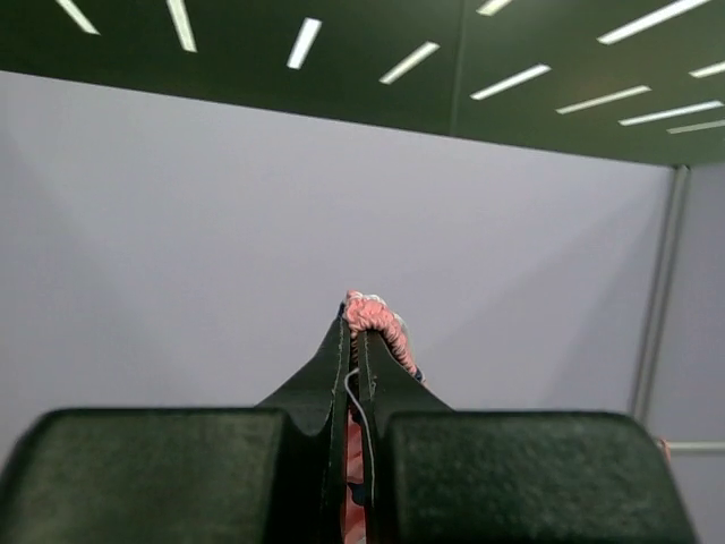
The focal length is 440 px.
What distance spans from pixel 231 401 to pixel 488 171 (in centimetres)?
59.3

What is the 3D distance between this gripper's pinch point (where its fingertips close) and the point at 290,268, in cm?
58.2

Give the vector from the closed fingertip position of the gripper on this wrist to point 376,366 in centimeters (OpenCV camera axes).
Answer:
(0.5, 0.2, -4.7)

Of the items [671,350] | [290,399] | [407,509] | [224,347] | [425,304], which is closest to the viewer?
[407,509]

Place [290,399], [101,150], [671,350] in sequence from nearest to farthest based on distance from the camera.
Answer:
[290,399] → [101,150] → [671,350]

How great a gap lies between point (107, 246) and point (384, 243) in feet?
1.402

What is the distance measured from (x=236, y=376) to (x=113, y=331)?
197mm

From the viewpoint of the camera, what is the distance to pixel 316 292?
2.414 ft

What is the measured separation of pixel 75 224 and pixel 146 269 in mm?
113

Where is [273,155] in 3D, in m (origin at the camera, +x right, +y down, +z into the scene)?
(-0.141, -0.188, 0.687)

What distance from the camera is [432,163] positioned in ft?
2.478

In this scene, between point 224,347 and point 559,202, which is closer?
point 224,347

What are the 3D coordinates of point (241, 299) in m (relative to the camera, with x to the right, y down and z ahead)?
(-0.195, 0.038, 0.705)

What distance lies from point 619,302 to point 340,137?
65.6 centimetres

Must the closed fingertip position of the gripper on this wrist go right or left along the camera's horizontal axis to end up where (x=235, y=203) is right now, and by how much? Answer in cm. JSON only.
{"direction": "left", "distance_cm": 19.8}

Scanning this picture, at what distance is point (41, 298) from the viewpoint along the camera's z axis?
63.1 centimetres

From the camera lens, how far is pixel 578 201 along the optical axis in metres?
0.841

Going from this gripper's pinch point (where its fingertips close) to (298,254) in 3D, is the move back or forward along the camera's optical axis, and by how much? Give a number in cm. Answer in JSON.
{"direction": "forward", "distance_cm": 57.0}

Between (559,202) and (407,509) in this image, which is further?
(559,202)

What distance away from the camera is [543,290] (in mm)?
850

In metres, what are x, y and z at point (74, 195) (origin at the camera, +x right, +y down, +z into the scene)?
(-0.414, -0.115, 0.624)

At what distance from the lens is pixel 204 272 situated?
0.685m

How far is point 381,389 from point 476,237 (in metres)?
0.741

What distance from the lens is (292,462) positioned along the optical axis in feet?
0.123

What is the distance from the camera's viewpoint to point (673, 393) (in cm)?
88.7

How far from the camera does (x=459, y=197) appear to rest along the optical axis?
0.777 m

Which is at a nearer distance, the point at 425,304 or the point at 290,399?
the point at 290,399
